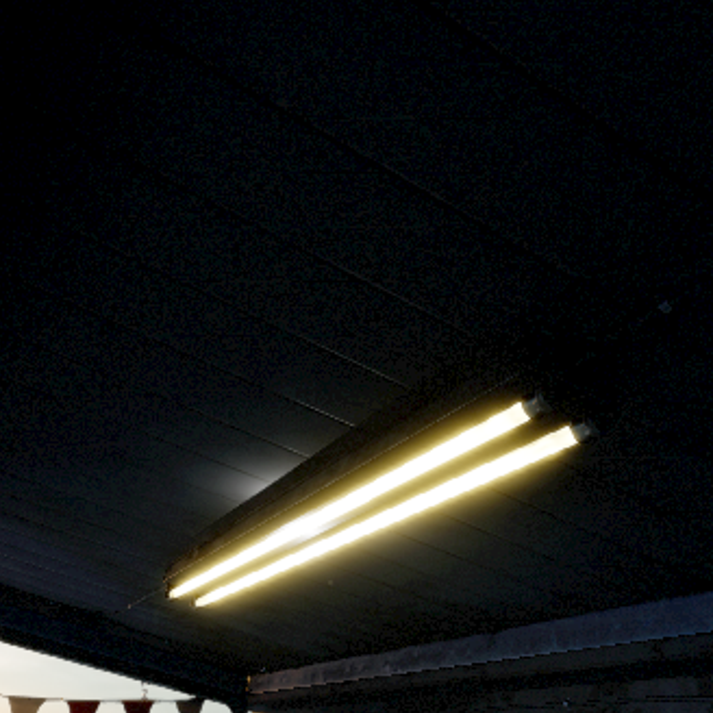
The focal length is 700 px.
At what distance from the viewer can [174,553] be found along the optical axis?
3.93 m

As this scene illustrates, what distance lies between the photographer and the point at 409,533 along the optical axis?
3.22 m

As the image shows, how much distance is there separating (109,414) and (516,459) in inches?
60.8

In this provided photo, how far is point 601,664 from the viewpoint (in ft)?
11.4

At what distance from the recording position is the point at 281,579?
4.04 meters

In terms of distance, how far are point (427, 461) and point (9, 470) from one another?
2.23m

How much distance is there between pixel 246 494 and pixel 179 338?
1156 mm

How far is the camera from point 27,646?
226 inches

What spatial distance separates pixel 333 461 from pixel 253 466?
38cm

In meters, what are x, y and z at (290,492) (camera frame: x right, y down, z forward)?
(-0.30, 0.60, 2.94)

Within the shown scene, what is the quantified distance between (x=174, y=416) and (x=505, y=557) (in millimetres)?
1703

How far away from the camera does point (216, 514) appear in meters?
3.35

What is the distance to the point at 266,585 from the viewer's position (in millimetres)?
4189

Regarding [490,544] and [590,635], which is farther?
[590,635]

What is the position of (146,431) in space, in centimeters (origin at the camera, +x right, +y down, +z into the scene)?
(-87, 32, 274)

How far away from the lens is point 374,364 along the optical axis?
7.17 ft

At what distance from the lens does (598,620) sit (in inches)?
144

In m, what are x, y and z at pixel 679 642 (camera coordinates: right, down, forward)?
(1.41, 1.30, 3.21)

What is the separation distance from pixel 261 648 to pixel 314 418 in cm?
393
